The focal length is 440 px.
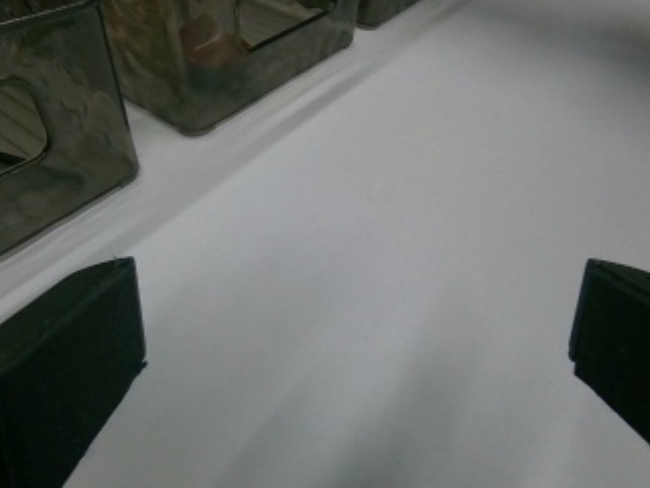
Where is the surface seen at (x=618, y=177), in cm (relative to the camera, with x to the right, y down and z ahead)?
(15.5, -3.5, 23.4)

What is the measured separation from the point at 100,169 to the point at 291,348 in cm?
11.0

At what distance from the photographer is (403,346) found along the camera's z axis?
158mm

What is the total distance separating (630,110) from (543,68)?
0.062 metres

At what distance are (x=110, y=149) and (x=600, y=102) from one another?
0.289 metres

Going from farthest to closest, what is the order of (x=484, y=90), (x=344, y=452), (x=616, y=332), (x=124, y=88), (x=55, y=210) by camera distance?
(x=484, y=90) > (x=124, y=88) > (x=55, y=210) > (x=344, y=452) > (x=616, y=332)

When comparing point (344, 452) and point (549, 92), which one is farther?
point (549, 92)

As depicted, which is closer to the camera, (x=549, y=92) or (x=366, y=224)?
(x=366, y=224)

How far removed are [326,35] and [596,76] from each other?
191mm

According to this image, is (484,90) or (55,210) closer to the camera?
(55,210)

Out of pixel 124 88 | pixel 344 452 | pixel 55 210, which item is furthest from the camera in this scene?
pixel 124 88

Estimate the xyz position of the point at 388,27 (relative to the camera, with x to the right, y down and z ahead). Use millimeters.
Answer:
(47, -160, 325)

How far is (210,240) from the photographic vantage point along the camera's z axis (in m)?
0.181

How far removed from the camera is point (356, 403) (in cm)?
14.3

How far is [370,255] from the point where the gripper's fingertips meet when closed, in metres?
0.072

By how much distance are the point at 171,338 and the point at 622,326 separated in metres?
0.130

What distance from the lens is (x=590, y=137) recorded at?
256 millimetres

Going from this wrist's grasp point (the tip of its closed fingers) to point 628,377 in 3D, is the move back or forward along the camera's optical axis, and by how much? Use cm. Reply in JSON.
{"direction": "back", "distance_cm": 3.7}

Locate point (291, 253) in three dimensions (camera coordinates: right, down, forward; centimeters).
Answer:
(-1.4, 0.4, 18.1)

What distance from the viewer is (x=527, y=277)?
0.604 feet

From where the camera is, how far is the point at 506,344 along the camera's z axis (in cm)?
16.3

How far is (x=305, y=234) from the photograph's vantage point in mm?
188

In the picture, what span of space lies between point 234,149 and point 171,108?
0.120 feet

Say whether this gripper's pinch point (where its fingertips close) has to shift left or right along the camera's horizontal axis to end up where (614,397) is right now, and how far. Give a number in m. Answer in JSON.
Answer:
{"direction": "right", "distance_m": 0.045}

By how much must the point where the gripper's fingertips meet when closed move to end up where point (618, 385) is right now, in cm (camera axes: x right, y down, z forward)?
(4.5, 1.8, -3.5)

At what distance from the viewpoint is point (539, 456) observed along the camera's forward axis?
5.43 inches

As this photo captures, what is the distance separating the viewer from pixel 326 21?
0.856 ft
